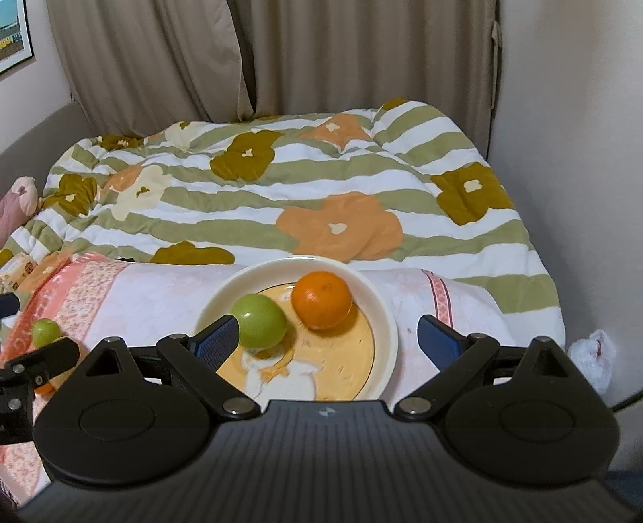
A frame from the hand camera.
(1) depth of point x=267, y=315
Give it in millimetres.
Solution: 261mm
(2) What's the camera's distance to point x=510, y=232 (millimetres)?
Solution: 536mm
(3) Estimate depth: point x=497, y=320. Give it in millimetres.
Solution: 269mm
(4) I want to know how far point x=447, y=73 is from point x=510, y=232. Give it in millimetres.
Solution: 858mm
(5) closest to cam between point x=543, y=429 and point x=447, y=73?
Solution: point x=543, y=429
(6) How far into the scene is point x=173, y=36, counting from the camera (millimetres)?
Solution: 947mm
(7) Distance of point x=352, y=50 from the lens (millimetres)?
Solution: 1010mm
